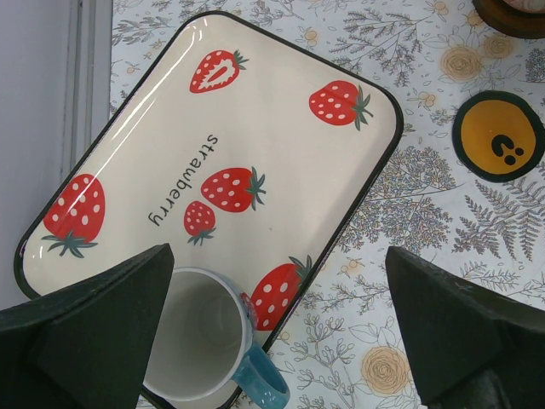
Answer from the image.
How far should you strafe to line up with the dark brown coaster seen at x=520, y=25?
23.5 cm to the right
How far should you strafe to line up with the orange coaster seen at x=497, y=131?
20.5 cm to the right
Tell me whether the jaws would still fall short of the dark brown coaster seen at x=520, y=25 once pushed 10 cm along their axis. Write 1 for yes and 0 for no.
1
